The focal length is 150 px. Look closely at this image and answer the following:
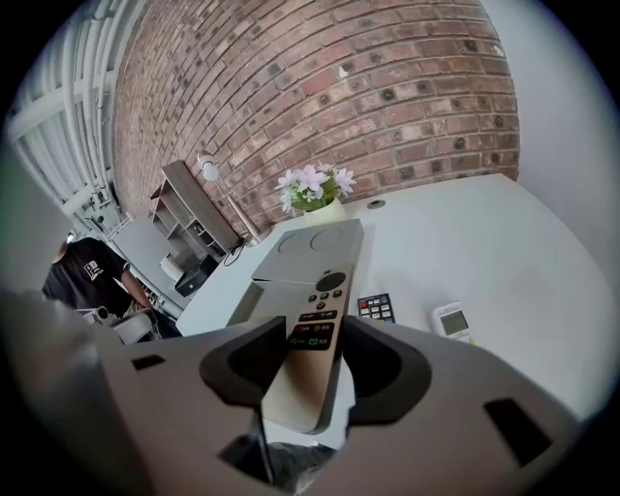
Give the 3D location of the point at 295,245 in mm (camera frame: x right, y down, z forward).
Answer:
(-44, -1, 363)

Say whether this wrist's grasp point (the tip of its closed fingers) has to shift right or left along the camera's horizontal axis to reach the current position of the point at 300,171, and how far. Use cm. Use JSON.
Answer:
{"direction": "left", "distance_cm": 2.4}

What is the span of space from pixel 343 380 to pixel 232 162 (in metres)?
0.781

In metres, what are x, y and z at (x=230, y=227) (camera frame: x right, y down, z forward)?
(-0.520, -0.117, 0.835)

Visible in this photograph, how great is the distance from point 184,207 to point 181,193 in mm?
267

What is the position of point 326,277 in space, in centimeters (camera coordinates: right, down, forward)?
(1.4, 3.2, 14.6)

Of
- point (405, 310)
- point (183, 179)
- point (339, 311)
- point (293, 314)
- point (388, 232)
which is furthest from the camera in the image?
point (183, 179)

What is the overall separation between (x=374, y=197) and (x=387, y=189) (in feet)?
0.176

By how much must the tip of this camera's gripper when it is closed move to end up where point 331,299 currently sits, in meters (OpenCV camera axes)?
(0.023, -0.006, 0.016)

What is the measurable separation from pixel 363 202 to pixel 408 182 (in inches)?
6.55

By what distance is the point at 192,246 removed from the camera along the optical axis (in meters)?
1.187

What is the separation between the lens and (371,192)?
1.570 ft

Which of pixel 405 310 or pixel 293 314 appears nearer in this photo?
pixel 405 310

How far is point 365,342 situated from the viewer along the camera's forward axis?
3.16 inches

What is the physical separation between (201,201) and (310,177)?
2.381 feet

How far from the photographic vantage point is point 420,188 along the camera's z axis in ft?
1.278

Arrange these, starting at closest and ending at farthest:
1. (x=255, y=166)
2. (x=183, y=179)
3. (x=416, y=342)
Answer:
(x=416, y=342), (x=255, y=166), (x=183, y=179)

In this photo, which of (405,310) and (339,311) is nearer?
(339,311)

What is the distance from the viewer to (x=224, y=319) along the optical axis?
34.1cm

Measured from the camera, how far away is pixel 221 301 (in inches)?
16.13

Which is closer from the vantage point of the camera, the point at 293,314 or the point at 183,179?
the point at 293,314

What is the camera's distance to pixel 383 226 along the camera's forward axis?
1.128ft

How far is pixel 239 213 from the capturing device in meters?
0.602

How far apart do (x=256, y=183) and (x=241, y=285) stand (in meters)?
0.431

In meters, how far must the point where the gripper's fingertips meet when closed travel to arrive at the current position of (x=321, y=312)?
0.016

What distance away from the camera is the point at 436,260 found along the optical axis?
0.211 meters

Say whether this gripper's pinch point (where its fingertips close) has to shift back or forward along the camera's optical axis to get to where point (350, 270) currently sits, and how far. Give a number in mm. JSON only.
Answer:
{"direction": "forward", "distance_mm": 39}
